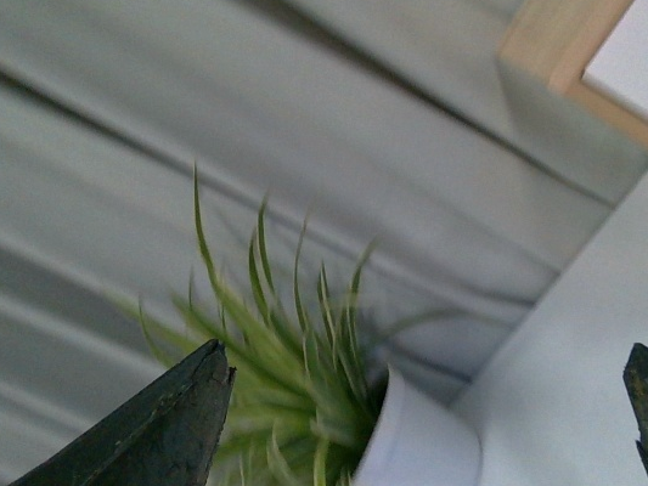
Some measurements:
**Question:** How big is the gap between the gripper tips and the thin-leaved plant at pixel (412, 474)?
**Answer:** 44.0cm away.

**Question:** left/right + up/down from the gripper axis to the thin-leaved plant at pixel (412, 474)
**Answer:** The gripper should go 3.0cm right and 36.7cm down.

